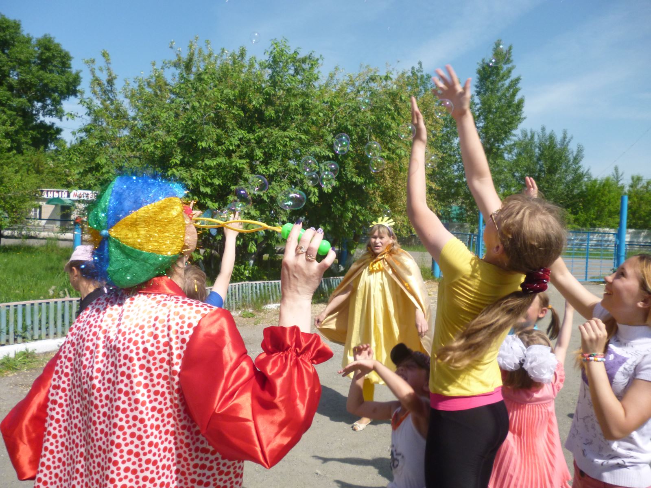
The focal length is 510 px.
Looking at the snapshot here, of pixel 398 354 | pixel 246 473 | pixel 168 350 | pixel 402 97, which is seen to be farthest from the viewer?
pixel 402 97

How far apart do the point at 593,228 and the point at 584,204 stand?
332cm

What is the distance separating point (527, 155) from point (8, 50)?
37.2 m

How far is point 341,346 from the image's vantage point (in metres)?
7.89

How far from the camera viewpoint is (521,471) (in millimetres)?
2457

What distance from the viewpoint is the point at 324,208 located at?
1147 cm

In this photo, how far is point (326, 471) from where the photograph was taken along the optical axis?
379cm

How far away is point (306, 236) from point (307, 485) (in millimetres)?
2757

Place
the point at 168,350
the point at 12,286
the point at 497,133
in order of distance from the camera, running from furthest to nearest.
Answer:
the point at 497,133 → the point at 12,286 → the point at 168,350

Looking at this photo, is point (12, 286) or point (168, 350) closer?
point (168, 350)

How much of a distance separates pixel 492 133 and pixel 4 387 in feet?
104

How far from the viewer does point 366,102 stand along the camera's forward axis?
5863 mm

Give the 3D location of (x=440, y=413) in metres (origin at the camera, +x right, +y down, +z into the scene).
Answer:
(0.40, 0.60, 1.79)

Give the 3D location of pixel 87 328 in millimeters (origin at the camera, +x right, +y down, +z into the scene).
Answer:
(-657, 233, 1404)

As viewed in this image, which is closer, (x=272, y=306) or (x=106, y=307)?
(x=106, y=307)

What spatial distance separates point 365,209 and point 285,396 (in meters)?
10.9

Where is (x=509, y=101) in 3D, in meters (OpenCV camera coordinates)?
(9.82, -7.58, 27.14)

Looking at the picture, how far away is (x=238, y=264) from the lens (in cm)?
1106

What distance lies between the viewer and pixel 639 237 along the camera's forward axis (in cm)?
3234

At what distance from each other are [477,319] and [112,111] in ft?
48.0

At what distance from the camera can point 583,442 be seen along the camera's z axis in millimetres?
2100

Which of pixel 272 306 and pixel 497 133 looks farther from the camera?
pixel 497 133

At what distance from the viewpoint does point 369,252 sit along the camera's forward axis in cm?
495
